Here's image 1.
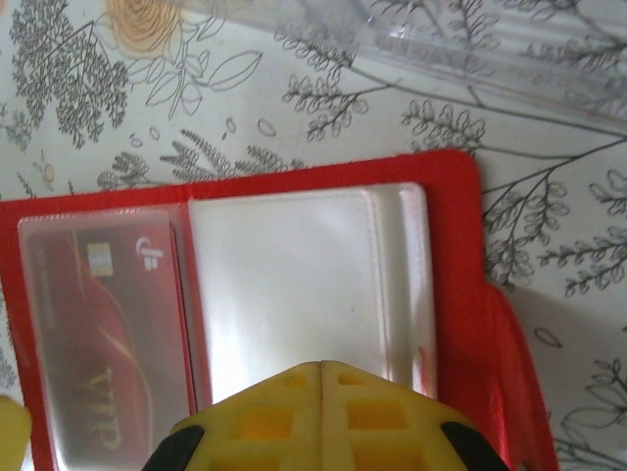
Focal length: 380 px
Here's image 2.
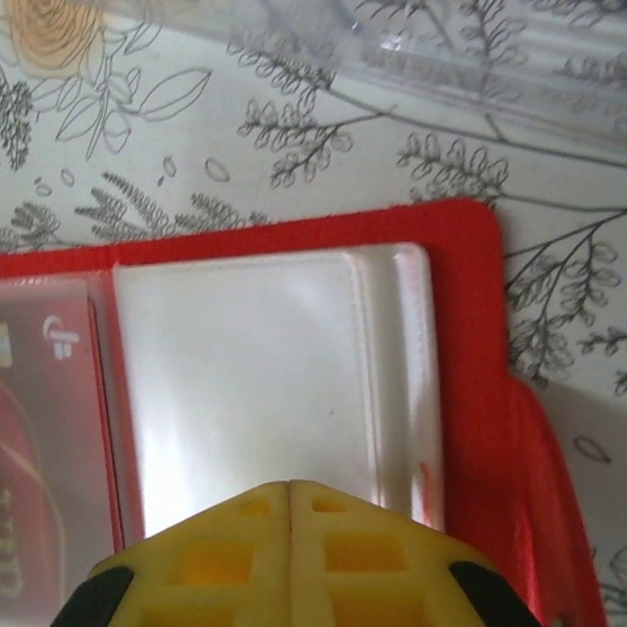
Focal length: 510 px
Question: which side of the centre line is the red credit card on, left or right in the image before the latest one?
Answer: left

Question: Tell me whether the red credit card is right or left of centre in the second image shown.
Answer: left

